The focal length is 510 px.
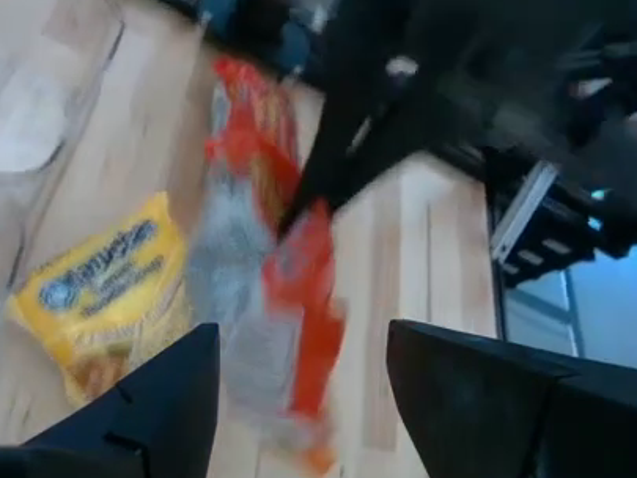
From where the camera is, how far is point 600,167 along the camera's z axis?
182mm

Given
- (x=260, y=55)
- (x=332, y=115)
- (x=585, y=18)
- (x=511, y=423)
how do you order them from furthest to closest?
(x=260, y=55) > (x=332, y=115) > (x=585, y=18) > (x=511, y=423)

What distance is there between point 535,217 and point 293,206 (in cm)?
63.3

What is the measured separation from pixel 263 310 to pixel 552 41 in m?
0.120

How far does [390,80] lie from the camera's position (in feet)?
0.585

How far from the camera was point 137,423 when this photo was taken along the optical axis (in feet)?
0.201

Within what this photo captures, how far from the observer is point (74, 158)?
385 mm

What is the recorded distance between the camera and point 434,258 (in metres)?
0.601

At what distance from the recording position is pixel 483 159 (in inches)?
28.22

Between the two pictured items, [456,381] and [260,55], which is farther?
[260,55]

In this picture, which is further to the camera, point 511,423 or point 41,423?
point 41,423

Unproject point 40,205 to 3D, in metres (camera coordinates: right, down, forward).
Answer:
(-0.204, -0.025, 0.352)

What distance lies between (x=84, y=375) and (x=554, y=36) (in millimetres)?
287

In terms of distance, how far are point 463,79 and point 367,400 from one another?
345 mm

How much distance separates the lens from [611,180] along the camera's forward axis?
7.23 inches

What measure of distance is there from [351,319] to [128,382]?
420 mm

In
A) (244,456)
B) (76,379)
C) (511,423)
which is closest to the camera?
(511,423)

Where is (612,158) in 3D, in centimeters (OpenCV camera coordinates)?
(9.5, -2.6, 18.0)

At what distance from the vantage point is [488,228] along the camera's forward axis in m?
0.694

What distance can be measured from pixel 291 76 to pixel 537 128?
42.4cm

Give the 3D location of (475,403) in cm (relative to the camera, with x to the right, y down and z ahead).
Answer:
(2.2, 2.3, 7.4)

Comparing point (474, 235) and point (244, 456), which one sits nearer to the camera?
point (244, 456)

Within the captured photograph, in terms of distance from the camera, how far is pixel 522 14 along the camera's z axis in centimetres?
15.8
